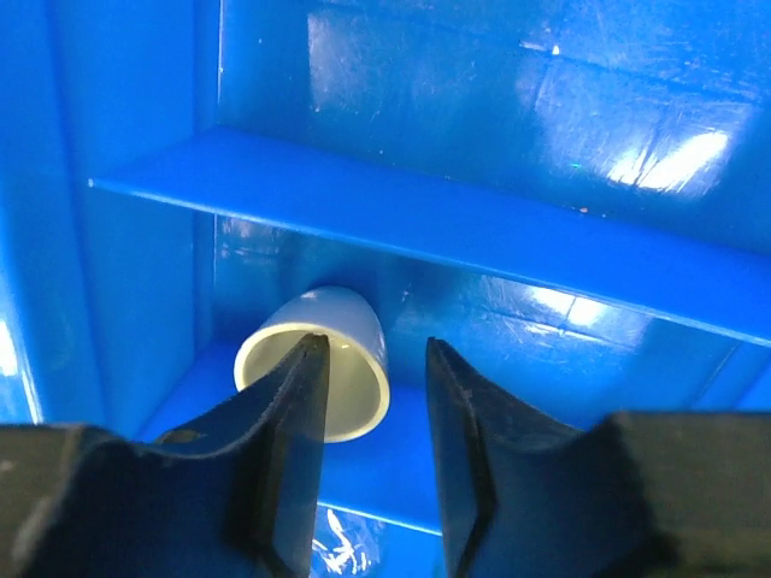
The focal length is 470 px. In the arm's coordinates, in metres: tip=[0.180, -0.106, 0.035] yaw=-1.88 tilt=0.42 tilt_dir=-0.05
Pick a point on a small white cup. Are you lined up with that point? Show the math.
Small white cup: at (333, 312)
Going straight down, the gripper lands at: (376, 349)
Error right in the picture: about -0.012 m
Error up in the picture: about 0.016 m
Picture right, in the arm's axes = (cos(yaw), sin(yaw)) = (cos(-1.88), sin(-1.88)) = (-0.304, -0.953)
Picture up, in the arm's axes = (-sin(yaw), cos(yaw)) = (0.953, -0.304)
Move = error right * picture right + error up * picture up = -0.012 * (-0.304, -0.953) + 0.016 * (0.953, -0.304) = (0.019, 0.007) m
Goal = tip + move = (0.180, -0.106) + (0.019, 0.007) = (0.199, -0.099) m
Length of the move = sqrt(0.019^2 + 0.007^2) = 0.02025 m
Lined up (within 0.02 m)? 0.02025 >= 0.02, so no
